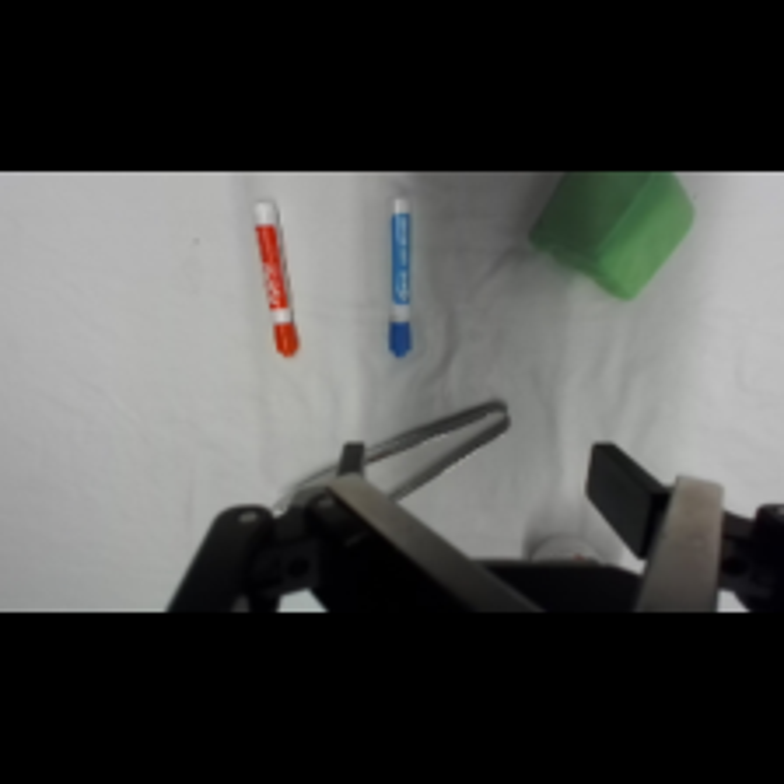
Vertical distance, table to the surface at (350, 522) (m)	0.29
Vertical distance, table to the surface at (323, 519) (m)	0.29
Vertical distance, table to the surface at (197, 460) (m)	0.00
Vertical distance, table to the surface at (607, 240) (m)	0.05
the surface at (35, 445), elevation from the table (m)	0.00
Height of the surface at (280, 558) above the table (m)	0.29
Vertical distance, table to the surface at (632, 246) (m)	0.04
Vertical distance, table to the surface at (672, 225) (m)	0.03
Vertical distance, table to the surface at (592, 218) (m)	0.03
